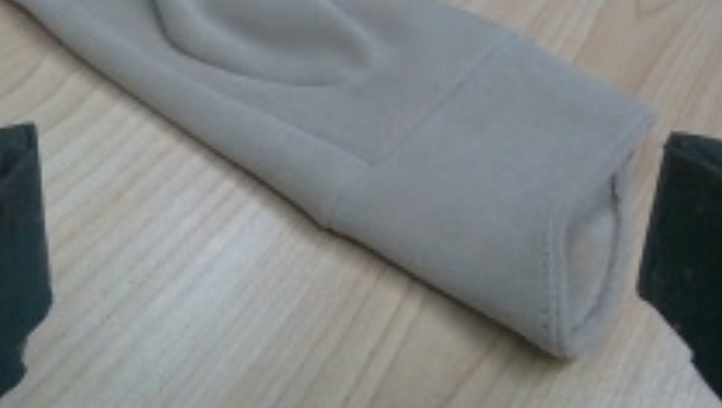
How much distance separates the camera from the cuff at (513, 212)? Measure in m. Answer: about 0.173 meters
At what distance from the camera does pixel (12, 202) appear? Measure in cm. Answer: about 7.6 centimeters
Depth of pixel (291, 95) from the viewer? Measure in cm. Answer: about 19.7 centimeters
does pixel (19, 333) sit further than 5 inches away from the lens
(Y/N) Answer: N
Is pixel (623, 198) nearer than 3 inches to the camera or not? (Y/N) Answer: N
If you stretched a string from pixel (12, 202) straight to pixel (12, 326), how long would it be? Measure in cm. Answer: about 1.4 centimeters
